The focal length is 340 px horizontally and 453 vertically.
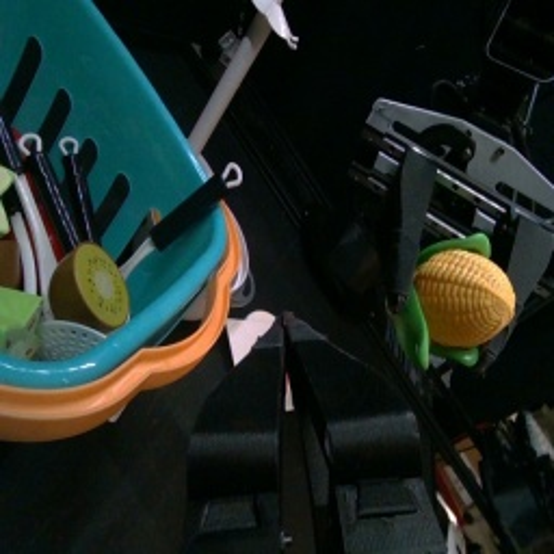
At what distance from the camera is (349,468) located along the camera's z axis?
7.1 cm

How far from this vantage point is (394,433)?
7.2cm

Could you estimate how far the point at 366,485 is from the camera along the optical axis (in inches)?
2.79

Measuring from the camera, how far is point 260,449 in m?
0.071

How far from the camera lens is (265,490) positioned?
0.070 metres

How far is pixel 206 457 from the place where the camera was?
7.0 cm

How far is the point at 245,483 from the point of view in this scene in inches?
2.73

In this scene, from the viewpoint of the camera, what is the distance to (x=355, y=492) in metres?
0.070

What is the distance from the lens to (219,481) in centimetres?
6.9
